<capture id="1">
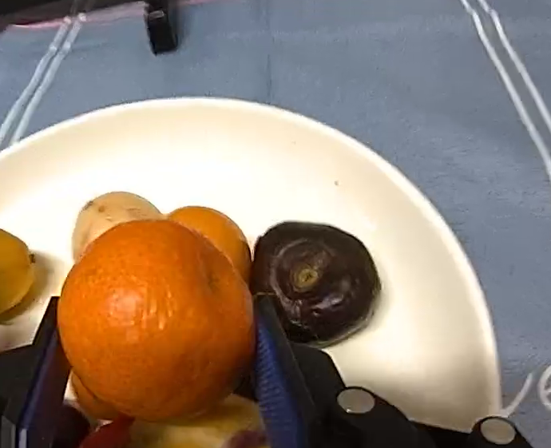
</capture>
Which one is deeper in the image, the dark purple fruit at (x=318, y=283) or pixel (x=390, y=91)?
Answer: pixel (x=390, y=91)
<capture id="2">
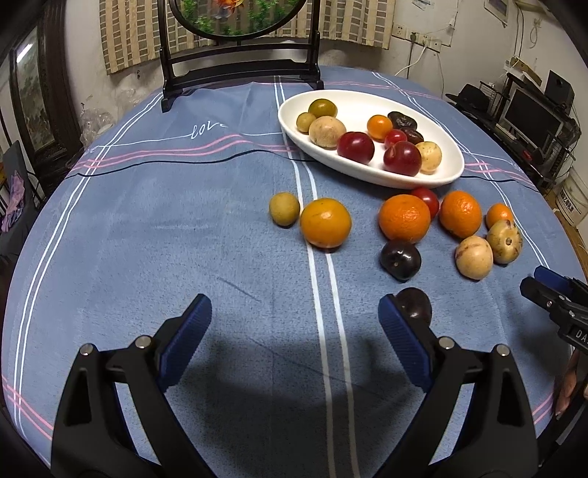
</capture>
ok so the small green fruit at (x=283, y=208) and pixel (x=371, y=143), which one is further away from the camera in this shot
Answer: pixel (x=371, y=143)
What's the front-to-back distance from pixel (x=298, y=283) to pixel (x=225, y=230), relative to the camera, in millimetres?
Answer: 25
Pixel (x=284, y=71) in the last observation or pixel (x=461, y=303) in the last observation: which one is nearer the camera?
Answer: pixel (x=461, y=303) in the last observation
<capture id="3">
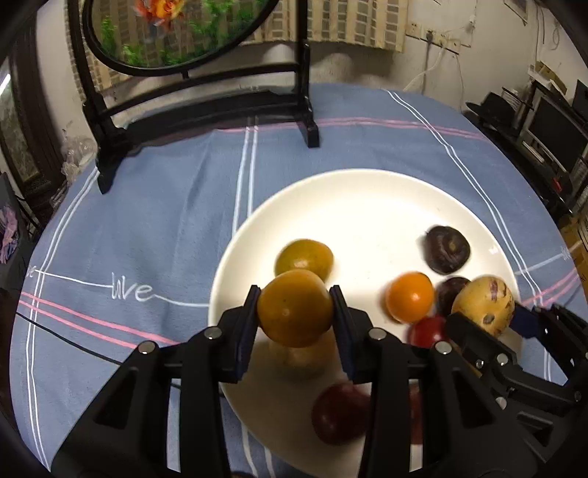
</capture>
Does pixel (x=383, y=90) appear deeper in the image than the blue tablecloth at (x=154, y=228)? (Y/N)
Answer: Y
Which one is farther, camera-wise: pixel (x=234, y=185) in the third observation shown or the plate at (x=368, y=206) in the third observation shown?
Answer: pixel (x=234, y=185) in the third observation shown
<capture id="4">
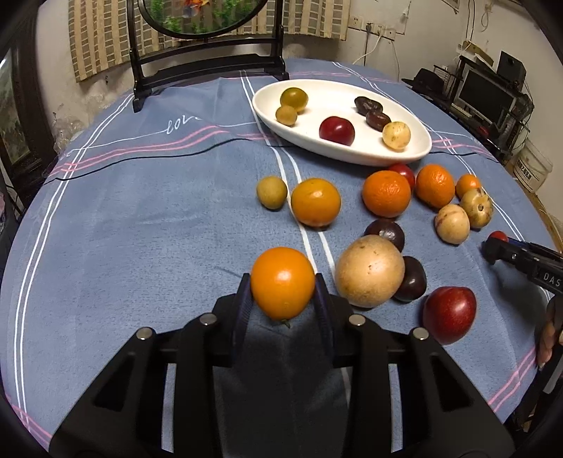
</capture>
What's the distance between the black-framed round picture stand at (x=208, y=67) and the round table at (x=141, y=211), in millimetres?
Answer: 418
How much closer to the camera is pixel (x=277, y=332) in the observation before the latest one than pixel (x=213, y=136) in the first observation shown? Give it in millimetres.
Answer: 122
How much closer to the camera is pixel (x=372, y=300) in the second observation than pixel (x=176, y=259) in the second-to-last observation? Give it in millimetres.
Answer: 40
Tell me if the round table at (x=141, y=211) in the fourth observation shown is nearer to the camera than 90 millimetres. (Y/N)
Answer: N
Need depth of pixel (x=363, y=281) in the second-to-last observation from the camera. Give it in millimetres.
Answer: 169
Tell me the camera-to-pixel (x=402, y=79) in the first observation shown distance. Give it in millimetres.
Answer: 255
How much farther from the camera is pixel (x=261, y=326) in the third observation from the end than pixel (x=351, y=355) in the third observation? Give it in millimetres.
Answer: 62
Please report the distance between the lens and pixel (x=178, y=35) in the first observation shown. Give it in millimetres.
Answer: 320
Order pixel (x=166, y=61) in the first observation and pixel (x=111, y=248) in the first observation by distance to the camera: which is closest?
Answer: pixel (x=111, y=248) in the first observation
